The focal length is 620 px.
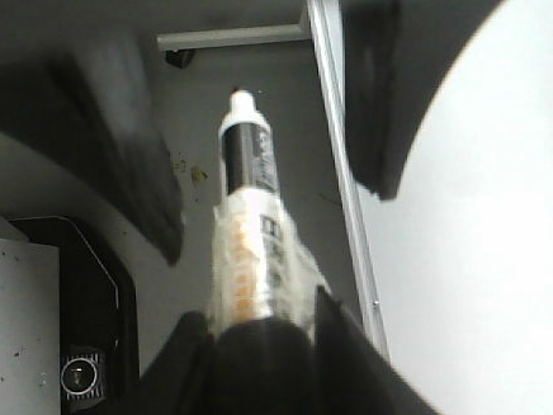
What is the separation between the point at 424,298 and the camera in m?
0.41

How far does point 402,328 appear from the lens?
16.36 inches

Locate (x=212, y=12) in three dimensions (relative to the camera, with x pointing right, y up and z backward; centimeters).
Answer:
(-0.9, 2.6, -8.2)

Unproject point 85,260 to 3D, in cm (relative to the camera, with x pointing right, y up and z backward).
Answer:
(-27.3, -7.6, -88.6)

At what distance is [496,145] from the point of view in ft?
1.23

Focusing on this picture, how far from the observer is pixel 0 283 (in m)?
0.69

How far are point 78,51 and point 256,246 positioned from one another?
53 mm

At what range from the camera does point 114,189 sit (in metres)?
0.12

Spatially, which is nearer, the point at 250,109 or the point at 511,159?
the point at 250,109

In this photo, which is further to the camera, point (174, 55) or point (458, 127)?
point (174, 55)

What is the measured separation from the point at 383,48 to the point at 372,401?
59 mm

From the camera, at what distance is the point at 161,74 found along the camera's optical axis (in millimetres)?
1045

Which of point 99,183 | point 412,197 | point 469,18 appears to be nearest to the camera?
point 469,18

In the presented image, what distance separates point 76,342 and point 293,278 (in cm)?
76.9

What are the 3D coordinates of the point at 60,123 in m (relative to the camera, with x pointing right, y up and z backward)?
(-0.038, 0.015, -0.107)

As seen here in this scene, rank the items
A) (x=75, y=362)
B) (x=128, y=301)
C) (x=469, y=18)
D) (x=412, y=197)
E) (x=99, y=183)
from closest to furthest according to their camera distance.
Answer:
(x=469, y=18) < (x=99, y=183) < (x=412, y=197) < (x=75, y=362) < (x=128, y=301)

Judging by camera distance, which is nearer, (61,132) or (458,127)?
(61,132)

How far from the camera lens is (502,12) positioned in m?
0.38

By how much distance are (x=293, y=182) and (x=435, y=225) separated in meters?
0.63

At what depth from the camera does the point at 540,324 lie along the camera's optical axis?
345mm

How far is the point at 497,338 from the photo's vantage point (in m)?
0.36

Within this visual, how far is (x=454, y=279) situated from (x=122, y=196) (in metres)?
0.30

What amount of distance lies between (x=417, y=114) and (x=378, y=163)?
0.02 m
